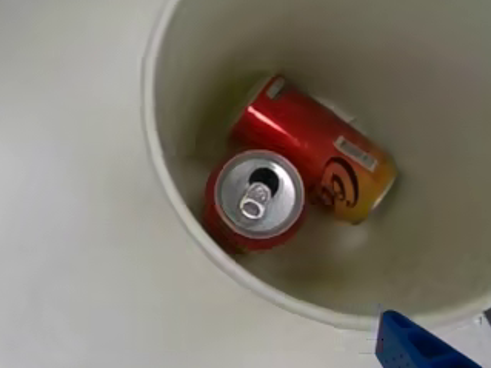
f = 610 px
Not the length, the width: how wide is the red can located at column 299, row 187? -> 2.4 inches
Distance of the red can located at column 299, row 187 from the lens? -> 14.3 inches
